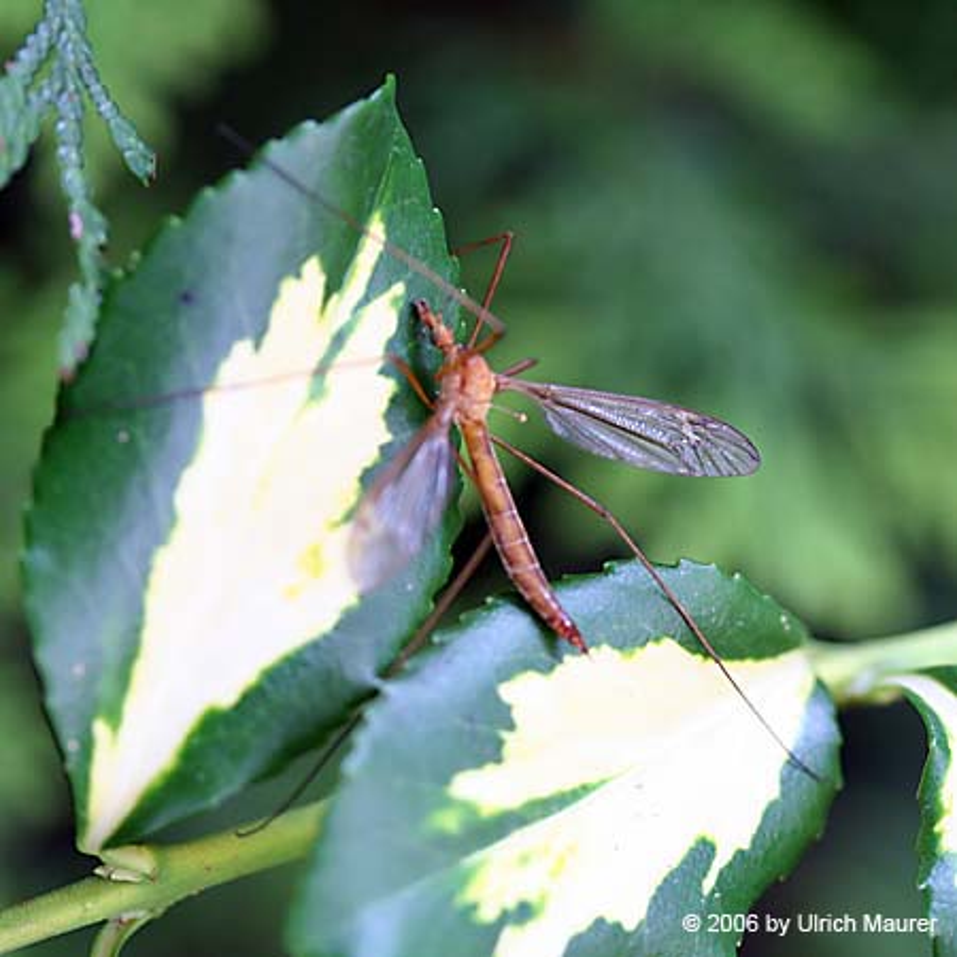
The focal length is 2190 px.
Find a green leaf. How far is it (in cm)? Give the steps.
Pixel: (234, 479)
Endpoints: (126, 836), (381, 90)
Span in the image = sqrt((381 - 126)^2 + (836 - 90)^2) = 788 px
Physical span: about 4.6 cm
Depth = focal length * physical span / span in the image = 2190 * 4.6 / 788 = 12.8 cm
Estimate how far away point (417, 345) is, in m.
0.140
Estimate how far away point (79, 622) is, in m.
0.124
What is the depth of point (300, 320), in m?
0.131
